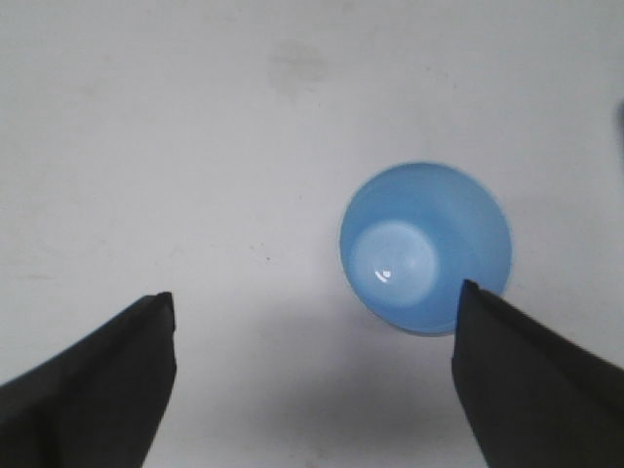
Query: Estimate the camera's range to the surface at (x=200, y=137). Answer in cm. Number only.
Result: 29.9
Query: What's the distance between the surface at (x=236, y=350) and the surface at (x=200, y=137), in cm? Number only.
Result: 13.0
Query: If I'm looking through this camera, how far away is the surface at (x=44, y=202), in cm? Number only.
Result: 28.7
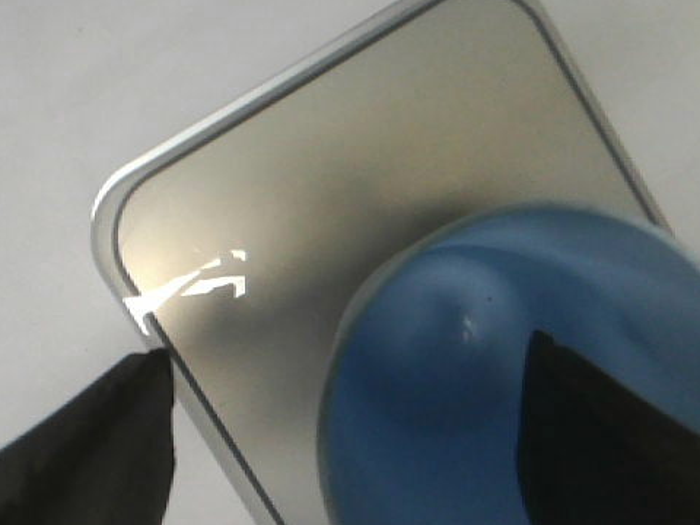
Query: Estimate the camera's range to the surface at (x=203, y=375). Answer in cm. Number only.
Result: 19.3
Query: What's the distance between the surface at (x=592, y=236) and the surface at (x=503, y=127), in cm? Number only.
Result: 4.9
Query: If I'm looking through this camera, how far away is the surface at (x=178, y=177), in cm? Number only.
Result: 18.8
